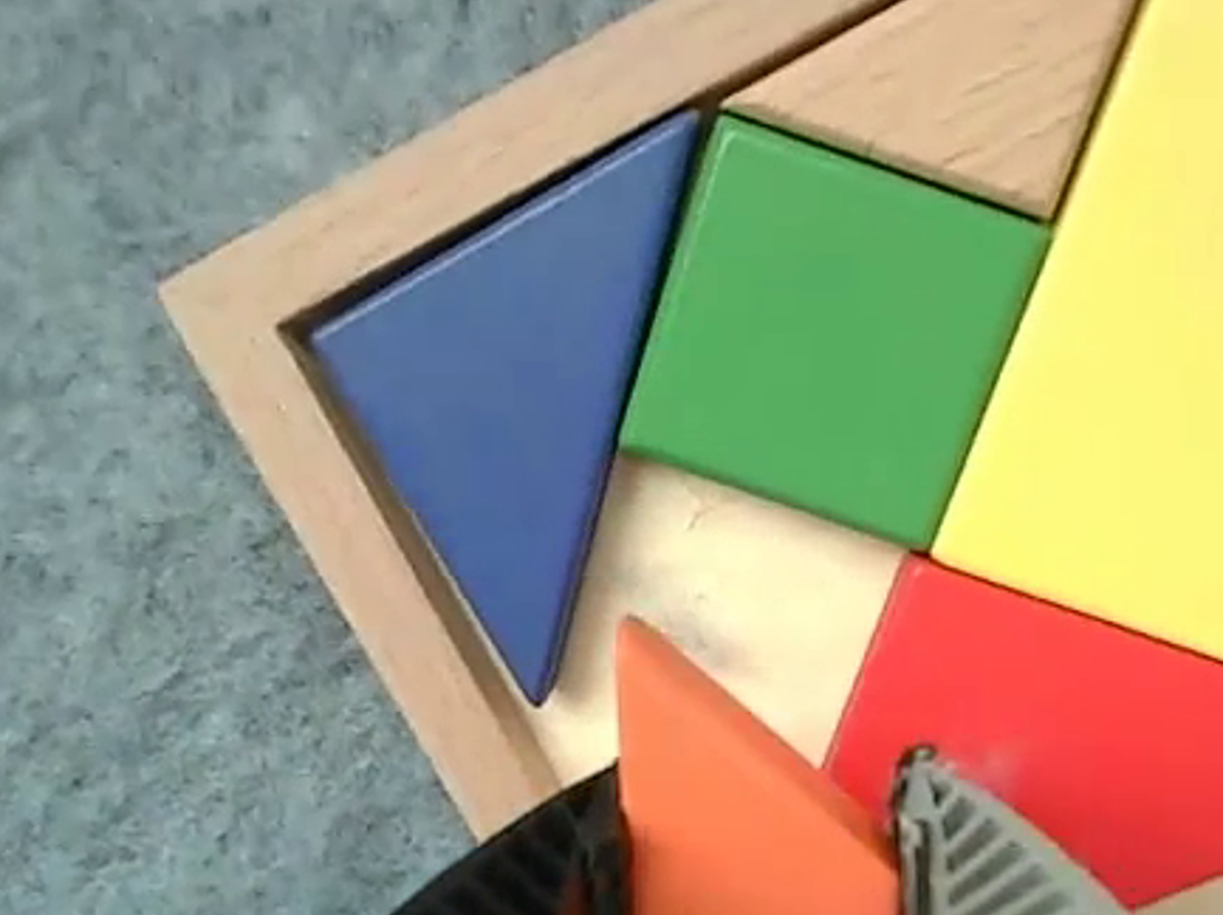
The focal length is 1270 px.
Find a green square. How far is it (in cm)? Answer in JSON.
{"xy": [826, 326], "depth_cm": 13.2}
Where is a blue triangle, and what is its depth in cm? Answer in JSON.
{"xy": [504, 413], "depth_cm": 13.8}
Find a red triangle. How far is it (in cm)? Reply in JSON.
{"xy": [1128, 746], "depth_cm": 14.1}
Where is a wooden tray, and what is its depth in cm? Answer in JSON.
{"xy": [394, 210], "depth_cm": 13.3}
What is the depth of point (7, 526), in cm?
15.4
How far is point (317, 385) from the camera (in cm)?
14.0
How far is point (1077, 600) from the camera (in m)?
0.137
